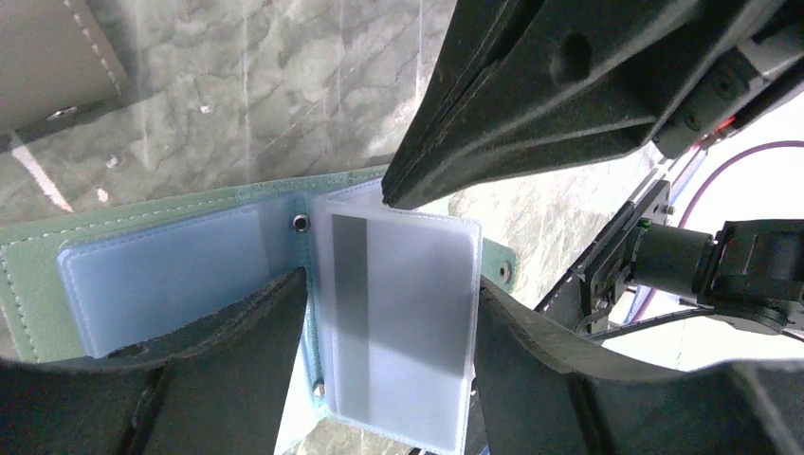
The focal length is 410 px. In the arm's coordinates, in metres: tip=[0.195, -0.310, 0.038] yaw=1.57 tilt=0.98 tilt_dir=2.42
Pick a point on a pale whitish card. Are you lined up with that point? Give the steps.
Pale whitish card: at (408, 313)
Spot straight below the gripper: (384, 278)
Offset right in the image ~ -0.005 m (measured parallel to the ground, though from here the point appears right of the landing spot)
Offset up in the image ~ -0.007 m
Image right, in the arm's axes = (cos(yaw), sin(yaw)) = (cos(1.57), sin(1.57)) = (0.001, 1.000)
Image up, in the arm's axes = (-sin(yaw), cos(yaw)) = (-1.000, 0.001)
Move = offset right * image right + offset up * image up = -0.005 * (0.001, 1.000) + (-0.007) * (-1.000, 0.001) = (0.007, -0.005) m
Target = tip + move = (0.195, -0.310) + (0.007, -0.005) = (0.202, -0.315) m
Length of the move = sqrt(0.007**2 + (-0.005)**2) = 0.009 m
Lined up (within 0.02 m)? 0.009 < 0.02, so yes
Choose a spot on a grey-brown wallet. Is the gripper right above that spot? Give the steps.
Grey-brown wallet: at (47, 57)
Spot straight below the gripper: (384, 278)
Offset right in the image ~ -0.085 m
Offset up in the image ~ 0.065 m
Image right, in the arm's axes = (cos(yaw), sin(yaw)) = (cos(1.57), sin(1.57)) = (0.001, 1.000)
Image up, in the arm's axes = (-sin(yaw), cos(yaw)) = (-1.000, 0.001)
Move = offset right * image right + offset up * image up = -0.085 * (0.001, 1.000) + 0.065 * (-1.000, 0.001) = (-0.065, -0.085) m
Target = tip + move = (0.195, -0.310) + (-0.065, -0.085) = (0.130, -0.395) m
Length of the move = sqrt((-0.065)**2 + (-0.085)**2) = 0.107 m
Lined up (within 0.02 m)? 0.107 >= 0.02, so no
